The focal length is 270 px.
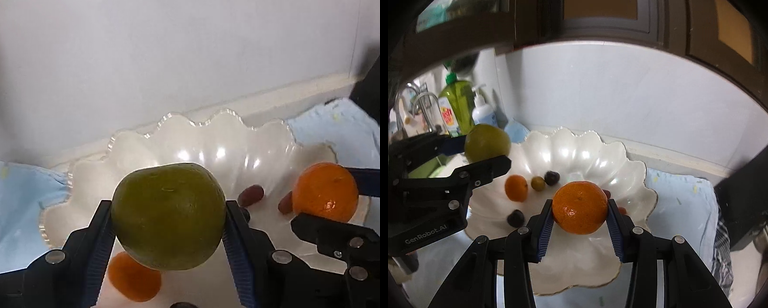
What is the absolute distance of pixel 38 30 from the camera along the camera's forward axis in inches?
7.72

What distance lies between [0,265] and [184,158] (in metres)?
0.245

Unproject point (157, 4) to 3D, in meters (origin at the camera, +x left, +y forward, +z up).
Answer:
(0.029, 0.228, 0.144)

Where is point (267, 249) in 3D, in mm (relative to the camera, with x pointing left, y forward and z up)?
(-27, 88, -34)

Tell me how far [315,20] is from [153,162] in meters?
0.294

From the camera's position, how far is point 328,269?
19.6 cm

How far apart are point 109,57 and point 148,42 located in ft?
0.138

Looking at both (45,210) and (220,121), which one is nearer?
(45,210)

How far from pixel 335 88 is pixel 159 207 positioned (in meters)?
0.418

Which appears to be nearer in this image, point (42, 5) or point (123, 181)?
point (123, 181)

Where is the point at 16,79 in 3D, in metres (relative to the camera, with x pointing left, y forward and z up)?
(0.168, 0.214, 0.071)

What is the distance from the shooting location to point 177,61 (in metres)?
0.277

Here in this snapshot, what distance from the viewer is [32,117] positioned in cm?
24.5

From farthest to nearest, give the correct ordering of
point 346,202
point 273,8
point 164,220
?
point 273,8
point 346,202
point 164,220

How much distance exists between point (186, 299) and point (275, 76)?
0.970 ft

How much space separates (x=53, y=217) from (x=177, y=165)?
159 millimetres

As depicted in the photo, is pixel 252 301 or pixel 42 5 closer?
pixel 252 301

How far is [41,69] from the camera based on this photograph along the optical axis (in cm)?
22.0

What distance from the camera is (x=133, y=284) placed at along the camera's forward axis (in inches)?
7.32

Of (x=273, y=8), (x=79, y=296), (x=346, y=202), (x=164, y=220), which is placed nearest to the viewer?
(x=79, y=296)

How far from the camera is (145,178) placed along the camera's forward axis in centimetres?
10.0

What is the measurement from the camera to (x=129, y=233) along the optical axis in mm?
94

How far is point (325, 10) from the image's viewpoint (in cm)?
30.9
